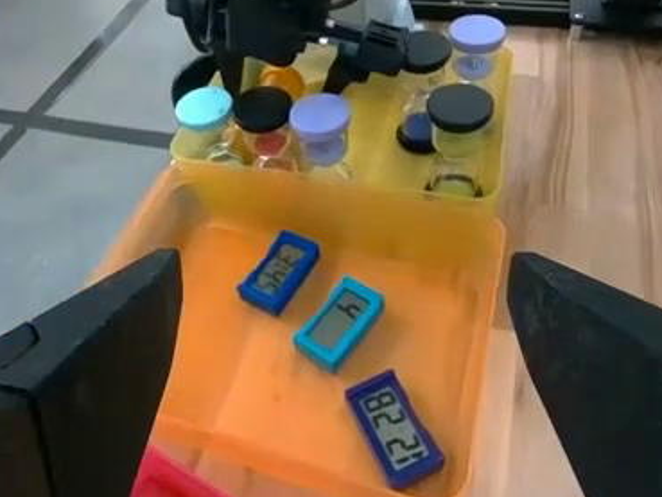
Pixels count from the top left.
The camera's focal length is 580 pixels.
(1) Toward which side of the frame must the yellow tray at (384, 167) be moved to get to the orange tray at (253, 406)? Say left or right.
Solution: left
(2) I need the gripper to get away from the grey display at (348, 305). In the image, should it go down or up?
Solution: up
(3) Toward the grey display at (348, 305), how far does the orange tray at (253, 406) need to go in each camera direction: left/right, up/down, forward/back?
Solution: 64 mm to the right, then 60 mm up, then 28 mm forward
